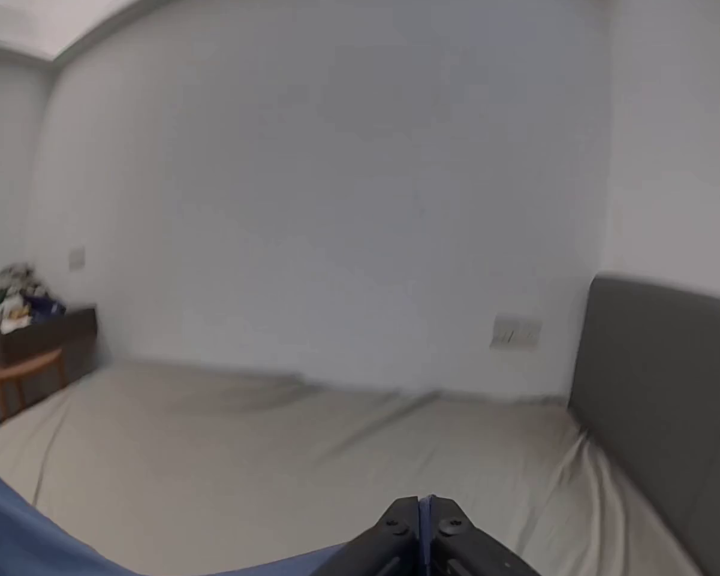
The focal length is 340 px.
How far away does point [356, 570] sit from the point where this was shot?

The distance between the lens and point [356, 570] is 5.8 cm.

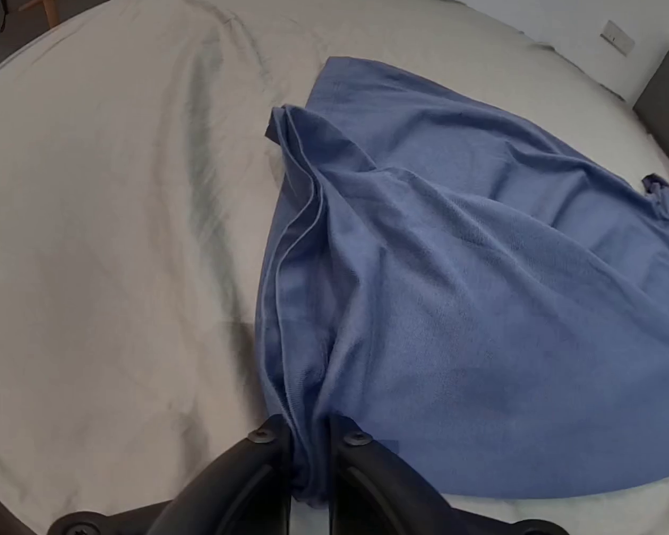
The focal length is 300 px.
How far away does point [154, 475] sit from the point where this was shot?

The distance between the lens and point [154, 475] is 8.7 cm.

